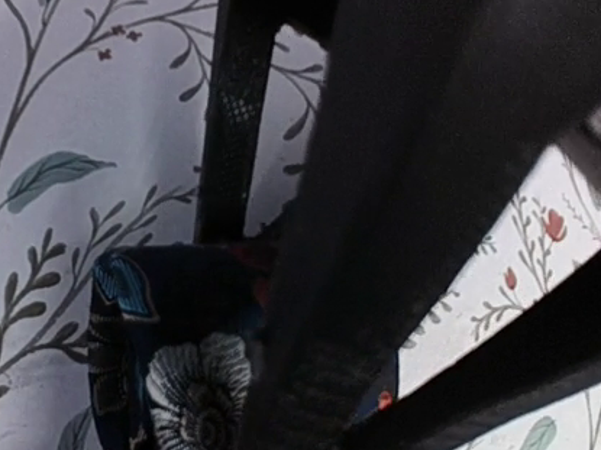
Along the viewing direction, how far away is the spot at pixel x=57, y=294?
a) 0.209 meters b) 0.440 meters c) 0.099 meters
c
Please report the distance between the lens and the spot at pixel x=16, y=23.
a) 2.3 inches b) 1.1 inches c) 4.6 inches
c
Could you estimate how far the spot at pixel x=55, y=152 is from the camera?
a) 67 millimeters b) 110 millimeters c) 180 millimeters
b
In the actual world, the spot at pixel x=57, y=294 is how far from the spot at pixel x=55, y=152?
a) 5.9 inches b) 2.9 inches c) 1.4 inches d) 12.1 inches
c
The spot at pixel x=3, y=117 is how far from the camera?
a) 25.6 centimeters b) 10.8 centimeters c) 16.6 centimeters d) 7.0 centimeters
b
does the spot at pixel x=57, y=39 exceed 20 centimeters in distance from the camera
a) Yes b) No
b
